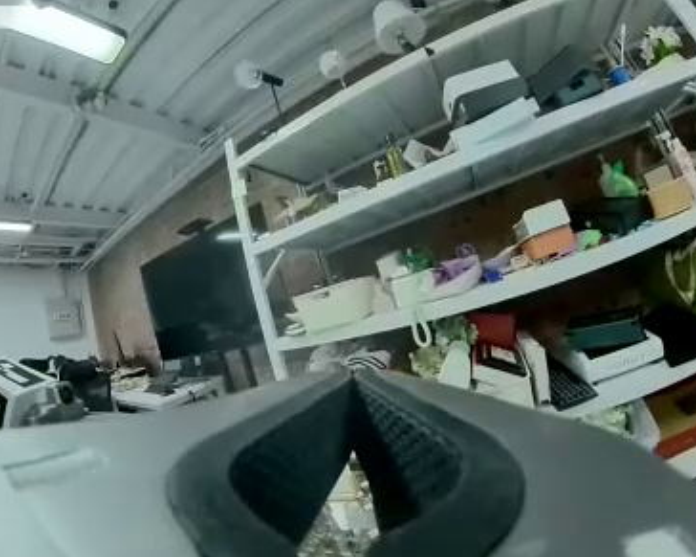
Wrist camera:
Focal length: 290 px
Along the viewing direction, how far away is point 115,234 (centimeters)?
291.0 cm
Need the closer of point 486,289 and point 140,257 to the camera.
point 486,289
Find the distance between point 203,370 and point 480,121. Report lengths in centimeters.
247.9 cm
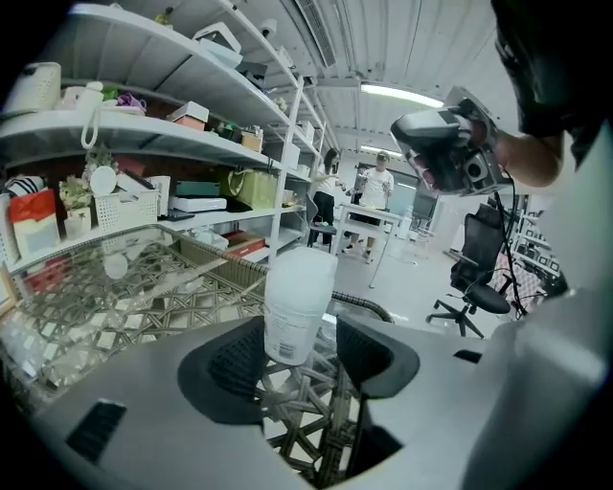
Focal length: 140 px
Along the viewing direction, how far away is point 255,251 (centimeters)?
132.3 cm
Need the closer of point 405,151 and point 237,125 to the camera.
point 405,151
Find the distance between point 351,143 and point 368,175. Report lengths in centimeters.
318.4 cm
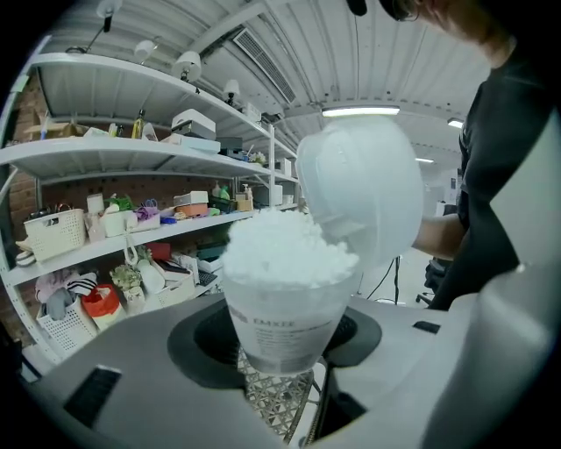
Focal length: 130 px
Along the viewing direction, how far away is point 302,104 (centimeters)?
186.2 cm
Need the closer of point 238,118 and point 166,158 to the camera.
point 166,158
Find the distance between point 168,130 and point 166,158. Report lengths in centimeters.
55.5 cm
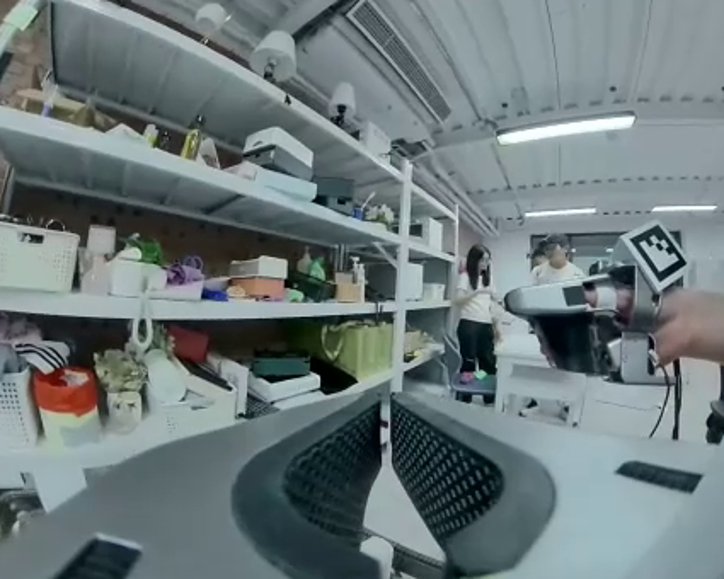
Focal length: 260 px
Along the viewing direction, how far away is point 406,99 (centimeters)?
162.2 cm
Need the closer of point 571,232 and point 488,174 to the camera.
point 488,174
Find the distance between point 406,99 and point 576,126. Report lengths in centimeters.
140.5 cm
